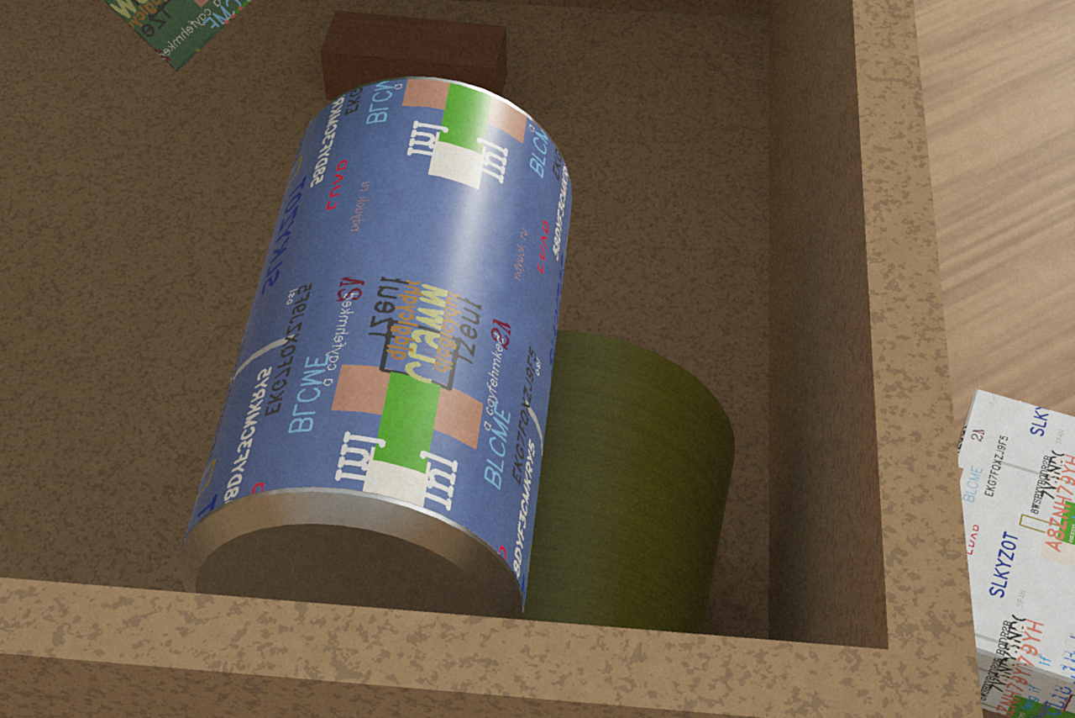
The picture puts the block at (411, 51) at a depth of 55.7 centimeters.
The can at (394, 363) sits 29.8 centimeters from the camera.
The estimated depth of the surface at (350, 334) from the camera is 30.2 centimeters.
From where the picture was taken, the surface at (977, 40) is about 60.0 centimeters away.
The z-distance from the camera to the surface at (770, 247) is 51.8 centimeters.
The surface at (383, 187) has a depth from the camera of 32.9 centimeters.
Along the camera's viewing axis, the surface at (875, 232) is 29.2 centimeters out.
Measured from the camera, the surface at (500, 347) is 31.4 centimeters away.
